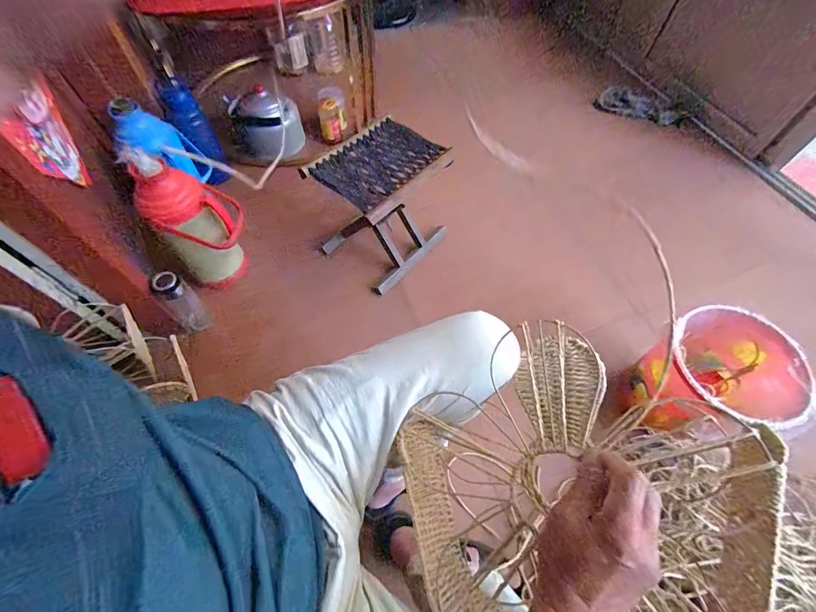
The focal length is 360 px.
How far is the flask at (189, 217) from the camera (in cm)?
94.4
